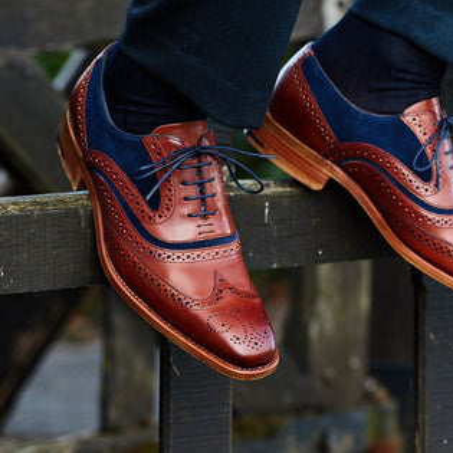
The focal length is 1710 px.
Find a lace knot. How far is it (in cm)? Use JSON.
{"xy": [199, 166], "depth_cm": 128.3}
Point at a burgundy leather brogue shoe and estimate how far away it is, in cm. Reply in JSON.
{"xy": [167, 230], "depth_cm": 126.1}
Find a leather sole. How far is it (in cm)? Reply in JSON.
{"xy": [325, 171], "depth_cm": 134.3}
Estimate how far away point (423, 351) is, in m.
1.426
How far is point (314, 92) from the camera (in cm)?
134.3
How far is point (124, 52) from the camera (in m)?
1.259
